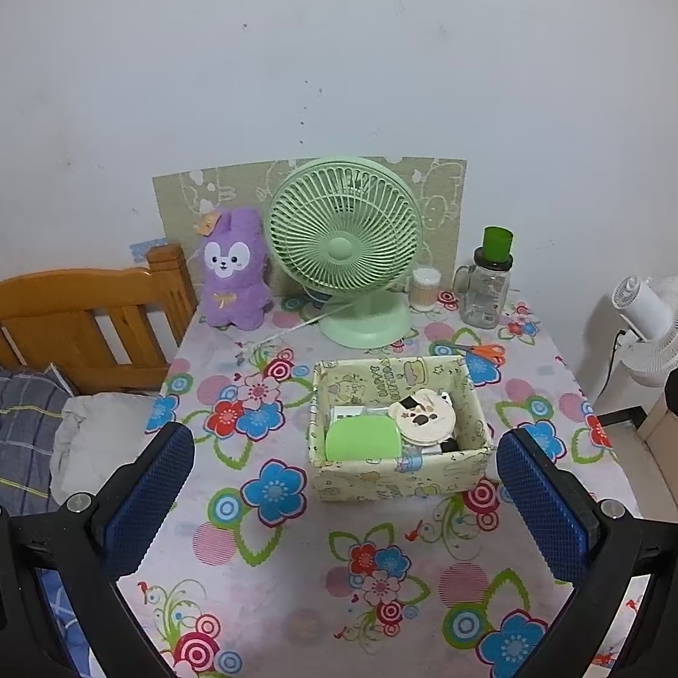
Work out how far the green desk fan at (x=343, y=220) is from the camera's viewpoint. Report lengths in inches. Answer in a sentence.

The range from the camera to the green desk fan at (x=343, y=220) is 17.9 inches.

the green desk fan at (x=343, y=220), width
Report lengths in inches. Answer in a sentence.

Side to side, the width of the green desk fan at (x=343, y=220) is about 8.5 inches.

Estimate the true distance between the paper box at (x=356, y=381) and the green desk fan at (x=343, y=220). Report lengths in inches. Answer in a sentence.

In the real scene, the paper box at (x=356, y=381) and the green desk fan at (x=343, y=220) are separated by 8.4 inches, point to point.

